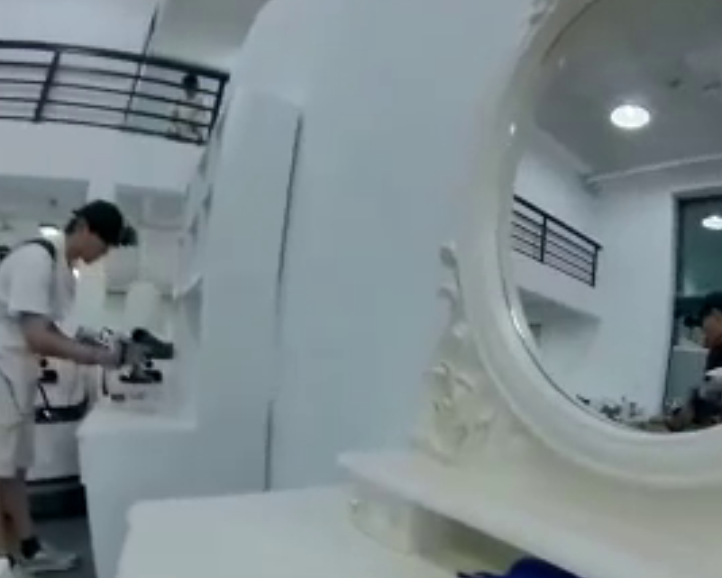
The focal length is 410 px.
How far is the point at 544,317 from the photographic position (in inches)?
19.36

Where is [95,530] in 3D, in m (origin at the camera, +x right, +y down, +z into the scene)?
(-0.848, 0.672, 0.989)

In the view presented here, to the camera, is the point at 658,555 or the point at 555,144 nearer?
the point at 658,555

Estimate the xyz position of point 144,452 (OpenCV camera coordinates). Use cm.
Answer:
(-68.3, 46.0, 111.6)

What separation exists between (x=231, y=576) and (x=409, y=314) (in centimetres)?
50.5

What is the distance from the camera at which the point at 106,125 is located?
11.372 feet

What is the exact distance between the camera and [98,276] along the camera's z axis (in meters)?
3.155

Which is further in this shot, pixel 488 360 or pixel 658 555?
pixel 488 360

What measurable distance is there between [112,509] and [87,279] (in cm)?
262.6

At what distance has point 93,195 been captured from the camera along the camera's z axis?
3.200 m

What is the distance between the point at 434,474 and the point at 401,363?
26.2 cm

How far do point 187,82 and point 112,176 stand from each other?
1.279 m

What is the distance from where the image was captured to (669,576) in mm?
193

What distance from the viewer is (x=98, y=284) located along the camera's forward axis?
3.141m

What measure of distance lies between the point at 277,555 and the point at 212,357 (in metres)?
0.951

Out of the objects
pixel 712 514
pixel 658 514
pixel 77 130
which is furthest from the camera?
pixel 77 130

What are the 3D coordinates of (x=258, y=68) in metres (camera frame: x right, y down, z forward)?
(-0.624, -1.370, 2.533)

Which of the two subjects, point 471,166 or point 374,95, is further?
point 374,95

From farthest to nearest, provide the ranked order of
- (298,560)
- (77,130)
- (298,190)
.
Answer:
(77,130)
(298,190)
(298,560)

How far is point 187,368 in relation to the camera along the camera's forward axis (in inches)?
69.80

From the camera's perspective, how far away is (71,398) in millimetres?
2118

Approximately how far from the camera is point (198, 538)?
42.2cm

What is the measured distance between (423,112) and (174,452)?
114.6 centimetres
